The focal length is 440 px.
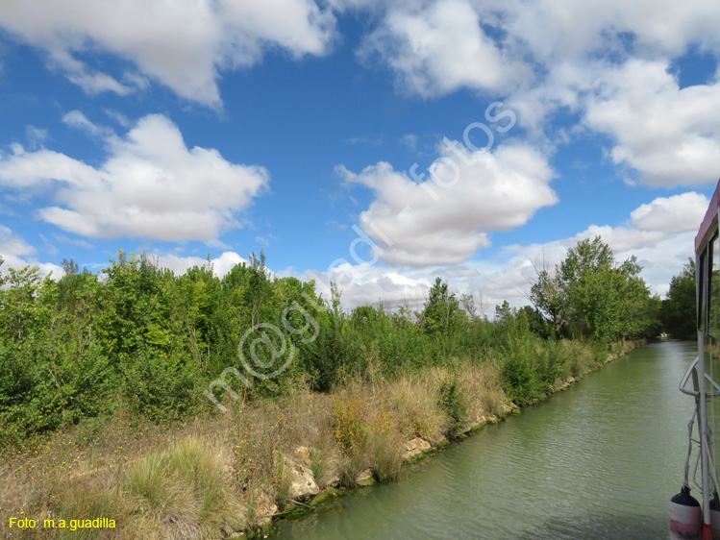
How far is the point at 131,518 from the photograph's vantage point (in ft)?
16.2

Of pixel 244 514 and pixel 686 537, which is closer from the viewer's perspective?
pixel 686 537

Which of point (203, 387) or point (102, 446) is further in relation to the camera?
point (203, 387)

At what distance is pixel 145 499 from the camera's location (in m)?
5.19

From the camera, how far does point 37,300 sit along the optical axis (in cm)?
889

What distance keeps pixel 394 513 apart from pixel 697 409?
4623mm

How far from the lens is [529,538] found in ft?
19.2

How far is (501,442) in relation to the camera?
11.1 meters

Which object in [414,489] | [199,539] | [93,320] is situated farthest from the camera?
[93,320]

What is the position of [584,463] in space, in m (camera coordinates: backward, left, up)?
(-8.96, -4.59, -3.96)

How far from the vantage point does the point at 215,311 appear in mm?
12027

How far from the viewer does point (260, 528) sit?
6.25m

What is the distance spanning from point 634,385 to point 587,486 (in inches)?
596

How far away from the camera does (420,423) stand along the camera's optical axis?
33.7 feet

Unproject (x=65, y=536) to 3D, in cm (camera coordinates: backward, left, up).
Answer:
(-450, 301, -273)

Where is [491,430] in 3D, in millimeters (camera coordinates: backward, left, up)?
(-12399, -3715, -4551)

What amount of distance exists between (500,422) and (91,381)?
36.2 feet

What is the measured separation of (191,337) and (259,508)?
6.00 metres

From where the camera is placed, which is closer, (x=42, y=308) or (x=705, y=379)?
(x=705, y=379)

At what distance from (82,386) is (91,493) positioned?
338cm

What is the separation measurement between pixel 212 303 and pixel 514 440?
899 cm

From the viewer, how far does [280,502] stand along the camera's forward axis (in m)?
6.80

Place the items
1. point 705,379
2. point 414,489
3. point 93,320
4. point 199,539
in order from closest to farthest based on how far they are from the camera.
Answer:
point 705,379 < point 199,539 < point 414,489 < point 93,320
